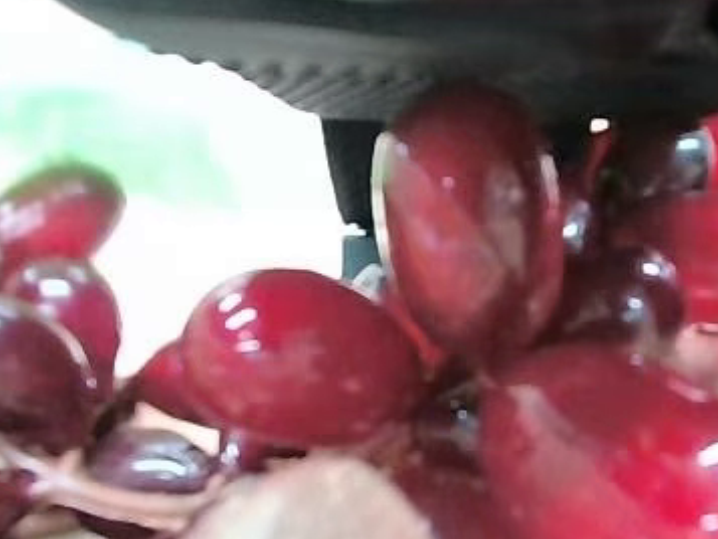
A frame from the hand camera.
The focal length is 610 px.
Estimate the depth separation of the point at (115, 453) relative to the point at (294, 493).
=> 3.2 centimeters
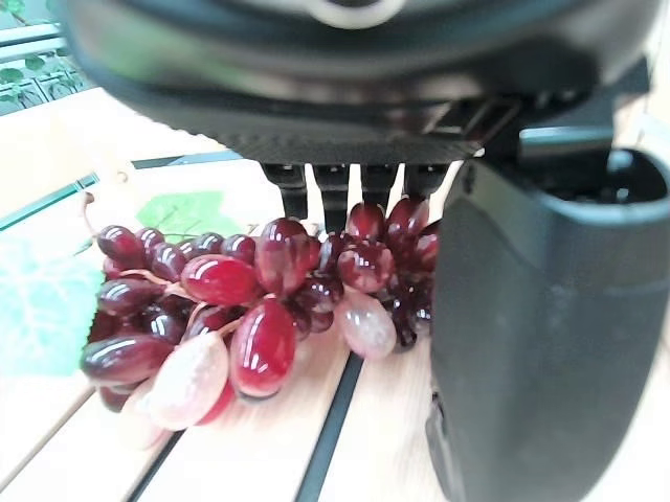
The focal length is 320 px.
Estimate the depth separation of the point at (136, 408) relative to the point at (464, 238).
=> 4.7 centimeters
